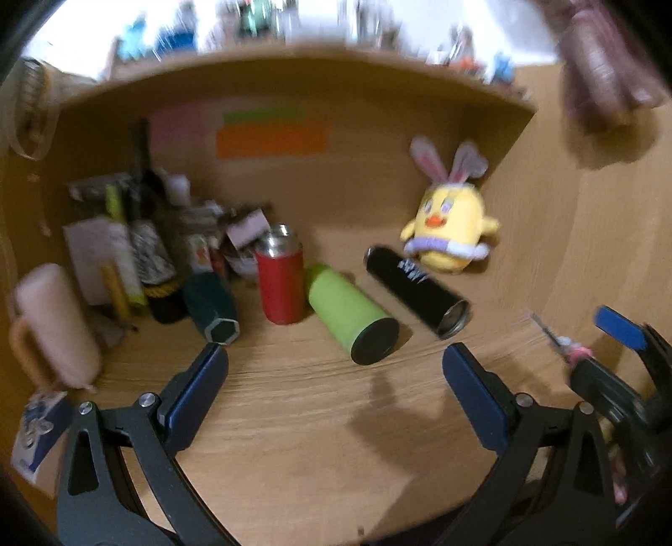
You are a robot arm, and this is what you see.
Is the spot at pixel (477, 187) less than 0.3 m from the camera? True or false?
false
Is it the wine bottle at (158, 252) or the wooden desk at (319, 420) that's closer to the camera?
the wooden desk
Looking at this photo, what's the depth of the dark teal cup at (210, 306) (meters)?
approx. 0.290 m
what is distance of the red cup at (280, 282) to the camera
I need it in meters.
approx. 0.316 m
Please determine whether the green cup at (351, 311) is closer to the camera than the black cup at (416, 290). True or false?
true
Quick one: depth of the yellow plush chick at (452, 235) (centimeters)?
approx. 43.2 cm
